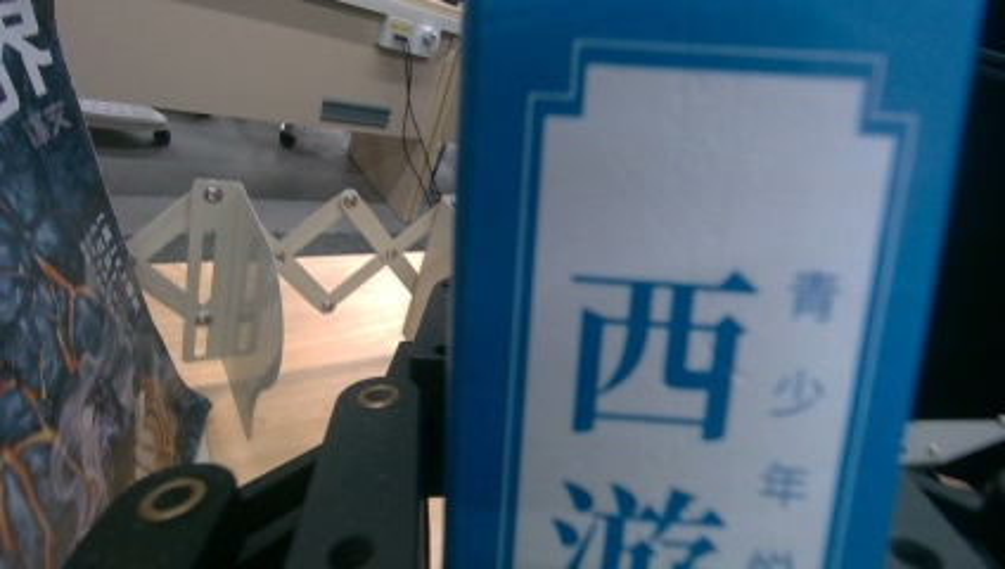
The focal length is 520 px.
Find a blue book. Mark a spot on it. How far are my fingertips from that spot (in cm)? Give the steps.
Where the fingertips would meet: at (547, 318), depth ≈ 11.4 cm
Blue book: at (709, 141), depth ≈ 4.7 cm
Ahead = object depth - fingertip depth = 4.7 - 11.4 = -6.7 cm
Right of the fingertips ≈ 0.9 cm
Down from the fingertips ≈ -2.1 cm
Distance = √(ahead² + right² + down²) = √((-6.7)² + 0.9² + (-2.1)²) = 7.1 cm
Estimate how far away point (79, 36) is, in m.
1.12
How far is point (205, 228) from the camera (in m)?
0.29
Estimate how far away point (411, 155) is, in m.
1.80
